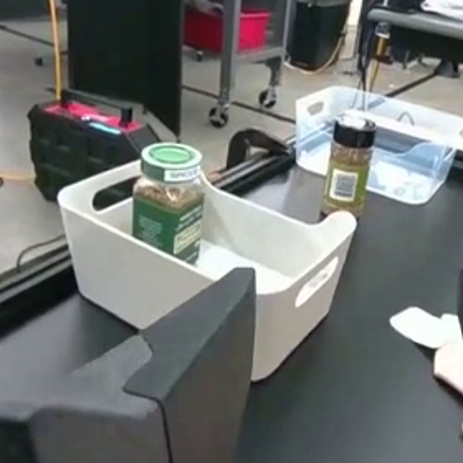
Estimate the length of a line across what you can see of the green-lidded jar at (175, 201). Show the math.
Actual size ≈ 5.1 cm
Edge pixels: (135, 199), (203, 204)
Size in pixels = √((203 - 135)² + (204 - 199)²) = 68 px
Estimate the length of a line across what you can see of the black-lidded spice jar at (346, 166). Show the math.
Actual size ≈ 4.1 cm
Edge pixels: (329, 163), (368, 170)
Size in pixels = √((368 - 329)² + (170 - 163)²) = 40 px
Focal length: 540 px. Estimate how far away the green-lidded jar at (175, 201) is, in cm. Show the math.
Depth = focal length · actual size / size in pixels = 540 · 5.1 / 68 = 40.5 cm
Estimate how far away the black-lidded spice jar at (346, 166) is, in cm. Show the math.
Depth = focal length · actual size / size in pixels = 540 · 4.1 / 40 = 55.4 cm
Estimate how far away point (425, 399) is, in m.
0.365
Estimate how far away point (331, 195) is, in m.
0.572
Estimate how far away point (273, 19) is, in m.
3.458
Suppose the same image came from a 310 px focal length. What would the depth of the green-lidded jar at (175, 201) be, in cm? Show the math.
Depth = focal length · actual size / size in pixels = 310 · 5.1 / 68 = 23.2 cm
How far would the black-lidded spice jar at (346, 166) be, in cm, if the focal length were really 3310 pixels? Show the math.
Depth = focal length · actual size / size in pixels = 3310 · 4.1 / 40 = 339.3 cm
